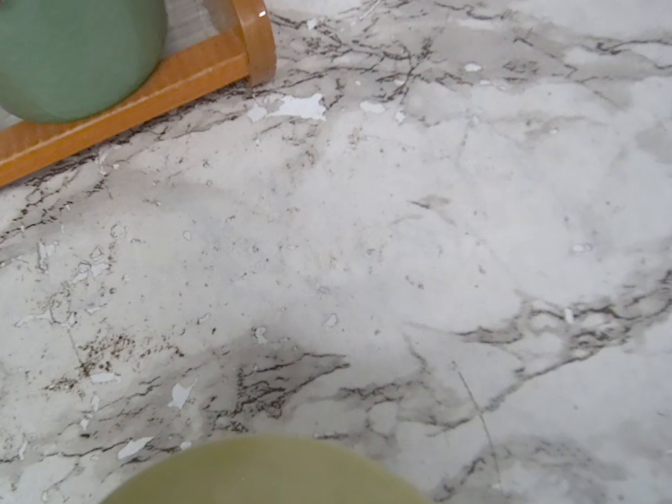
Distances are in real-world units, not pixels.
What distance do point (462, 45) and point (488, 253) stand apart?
0.09 metres

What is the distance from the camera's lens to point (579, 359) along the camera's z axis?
17.4cm

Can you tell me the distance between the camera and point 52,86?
0.15 metres

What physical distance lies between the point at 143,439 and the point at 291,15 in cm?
17.9

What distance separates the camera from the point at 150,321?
0.17 m

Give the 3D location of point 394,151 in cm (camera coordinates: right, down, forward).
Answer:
(2.1, -3.7, 19.9)

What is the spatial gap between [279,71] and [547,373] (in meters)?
0.15

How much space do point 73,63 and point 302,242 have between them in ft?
0.32

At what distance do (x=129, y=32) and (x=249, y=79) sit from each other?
0.159ft

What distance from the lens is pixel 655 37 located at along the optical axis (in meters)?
0.23

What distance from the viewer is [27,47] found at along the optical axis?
13.4 centimetres

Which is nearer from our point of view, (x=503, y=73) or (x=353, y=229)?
(x=353, y=229)

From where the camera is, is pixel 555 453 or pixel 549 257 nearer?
pixel 555 453

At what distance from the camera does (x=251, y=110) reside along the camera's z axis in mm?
201

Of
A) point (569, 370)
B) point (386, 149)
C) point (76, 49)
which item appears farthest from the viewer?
point (386, 149)

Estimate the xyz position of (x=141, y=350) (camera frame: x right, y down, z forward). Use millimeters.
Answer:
(-70, 33, 161)

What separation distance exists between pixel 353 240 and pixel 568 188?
83mm

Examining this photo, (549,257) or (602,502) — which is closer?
(602,502)

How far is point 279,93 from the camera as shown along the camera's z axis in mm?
205

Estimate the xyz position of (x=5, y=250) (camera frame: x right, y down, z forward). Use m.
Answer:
(-0.131, -0.001, 0.169)

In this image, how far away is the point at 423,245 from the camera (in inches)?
7.28

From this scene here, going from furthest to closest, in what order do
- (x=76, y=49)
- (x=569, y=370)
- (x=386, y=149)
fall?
(x=386, y=149), (x=569, y=370), (x=76, y=49)

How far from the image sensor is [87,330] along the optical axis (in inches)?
6.36
